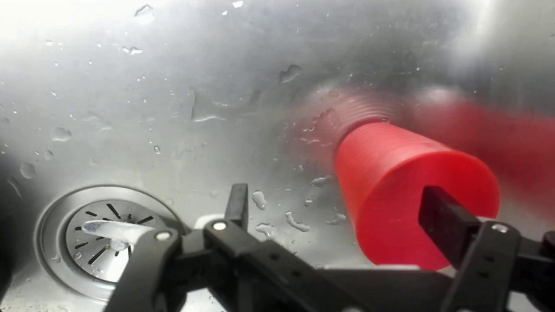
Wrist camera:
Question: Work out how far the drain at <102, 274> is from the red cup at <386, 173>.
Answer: roughly 9.8 inches

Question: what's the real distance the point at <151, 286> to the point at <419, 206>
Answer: Looks like 5.2 inches.

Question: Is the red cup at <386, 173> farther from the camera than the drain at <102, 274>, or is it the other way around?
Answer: I think the drain.

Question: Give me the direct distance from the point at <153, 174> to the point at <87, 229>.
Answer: Around 2.8 inches.

